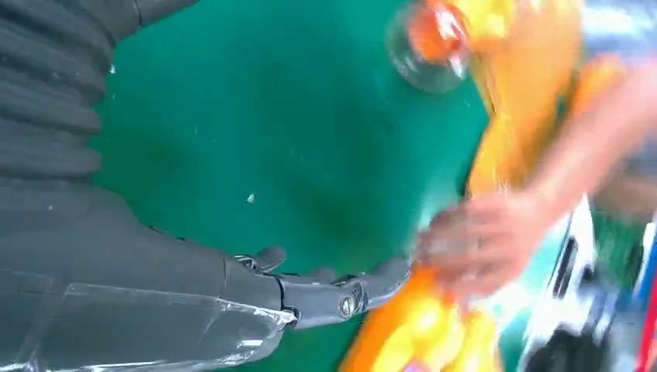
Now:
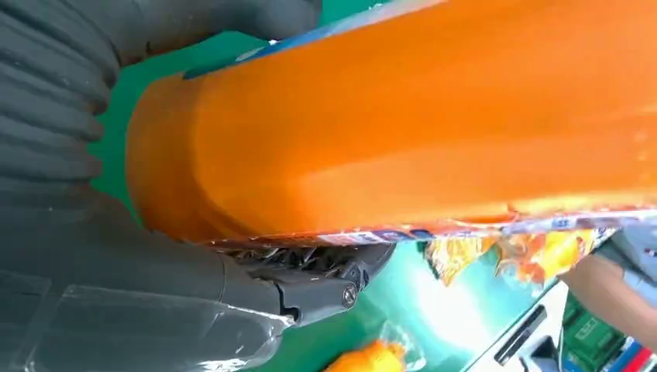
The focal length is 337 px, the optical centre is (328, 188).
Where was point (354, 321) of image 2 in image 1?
hidden
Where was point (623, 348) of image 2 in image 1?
[645, 255]
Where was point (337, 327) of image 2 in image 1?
hidden
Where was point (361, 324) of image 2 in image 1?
hidden
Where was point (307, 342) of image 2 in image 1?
hidden
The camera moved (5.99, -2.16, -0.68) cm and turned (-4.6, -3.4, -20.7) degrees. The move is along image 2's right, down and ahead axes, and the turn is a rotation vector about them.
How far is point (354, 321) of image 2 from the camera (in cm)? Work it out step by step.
Match in image 1: hidden, so can't triangulate
Estimated depth ~ 38.3 cm
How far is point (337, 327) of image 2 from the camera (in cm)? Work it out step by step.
Match in image 1: hidden, so can't triangulate
Estimated depth ~ 37.1 cm
